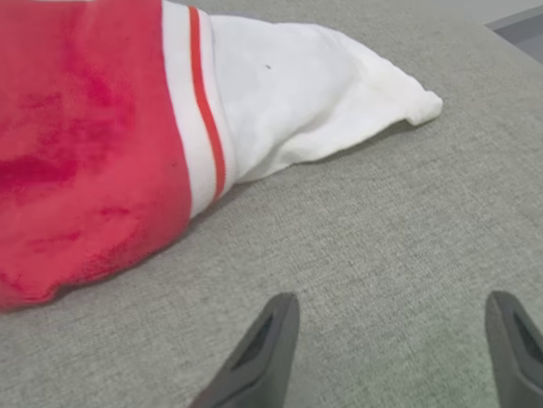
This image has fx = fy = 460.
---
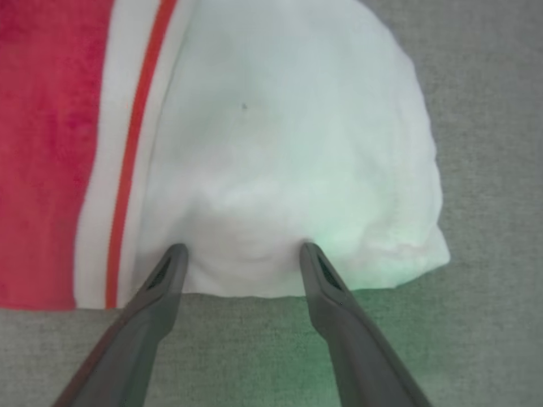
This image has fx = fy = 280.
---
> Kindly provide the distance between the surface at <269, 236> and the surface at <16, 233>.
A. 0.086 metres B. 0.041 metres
A.
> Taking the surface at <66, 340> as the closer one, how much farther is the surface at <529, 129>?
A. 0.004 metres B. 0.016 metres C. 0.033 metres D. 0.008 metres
C.
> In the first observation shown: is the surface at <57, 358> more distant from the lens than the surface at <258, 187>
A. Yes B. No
B.
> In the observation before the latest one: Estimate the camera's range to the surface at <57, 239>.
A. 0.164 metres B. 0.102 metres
A.
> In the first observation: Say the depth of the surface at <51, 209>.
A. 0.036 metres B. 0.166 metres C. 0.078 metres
B.
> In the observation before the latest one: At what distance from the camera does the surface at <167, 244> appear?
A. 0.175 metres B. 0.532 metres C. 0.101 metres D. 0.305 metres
A.
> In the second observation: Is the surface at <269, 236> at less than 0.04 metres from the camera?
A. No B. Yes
A.
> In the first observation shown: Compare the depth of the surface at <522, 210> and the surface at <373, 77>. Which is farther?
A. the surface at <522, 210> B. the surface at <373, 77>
B.
